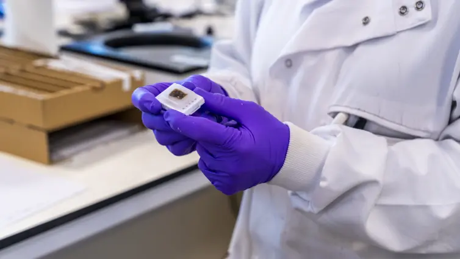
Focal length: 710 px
how far away is the white cuff near (301,160) from the camera in this shot
Answer in inches. Just the number.
34.0
Guess how far the white sample holder near (180,99) is from the lens. Answer in inches. Just the number.
33.5
Estimate the real-world distance between the white cuff near (301,160) and the white sample holder near (180,99). Answer in inches. Just the number.
6.4
